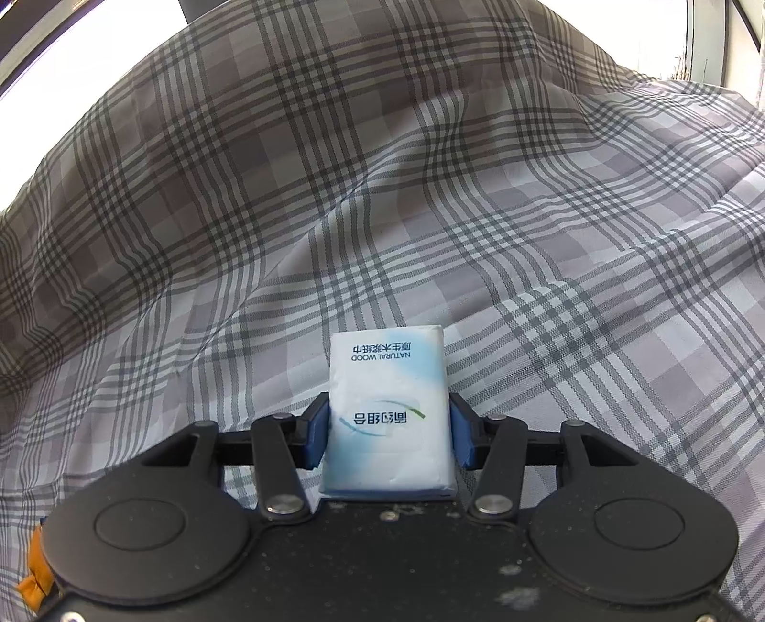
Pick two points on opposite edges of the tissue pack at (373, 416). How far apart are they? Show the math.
Physical size ≈ 4.1 cm
Endpoints: (330, 420), (448, 410)
Size in the image = √((448 - 330)² + (420 - 410)²) = 118 px
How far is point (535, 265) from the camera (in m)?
0.20
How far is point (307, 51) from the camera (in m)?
0.21
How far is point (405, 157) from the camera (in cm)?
25.1
